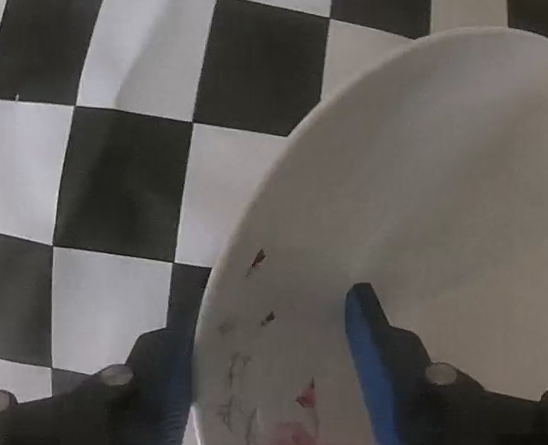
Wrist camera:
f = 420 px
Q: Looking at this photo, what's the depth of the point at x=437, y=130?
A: 11.4 centimetres
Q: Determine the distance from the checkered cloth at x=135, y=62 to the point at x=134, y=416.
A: 10.2 centimetres
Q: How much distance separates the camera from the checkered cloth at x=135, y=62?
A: 12.2 centimetres
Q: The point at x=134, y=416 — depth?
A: 7.1 centimetres
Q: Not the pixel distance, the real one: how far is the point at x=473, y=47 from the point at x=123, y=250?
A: 11.7 centimetres
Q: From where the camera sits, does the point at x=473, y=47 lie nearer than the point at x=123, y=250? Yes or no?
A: yes
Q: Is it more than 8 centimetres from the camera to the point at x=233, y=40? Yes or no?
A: yes
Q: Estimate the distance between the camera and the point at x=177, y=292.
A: 12.9 centimetres
